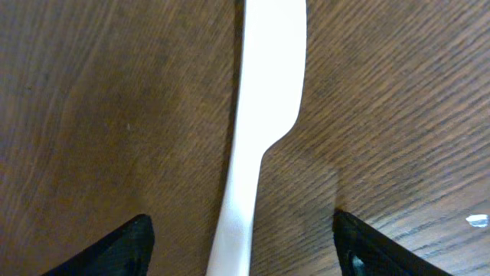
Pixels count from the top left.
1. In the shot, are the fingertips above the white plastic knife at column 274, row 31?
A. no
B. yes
A. no
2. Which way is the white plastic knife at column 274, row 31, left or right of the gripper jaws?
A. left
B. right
B. right
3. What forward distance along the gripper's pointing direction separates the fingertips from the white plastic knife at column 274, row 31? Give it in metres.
0.018 m
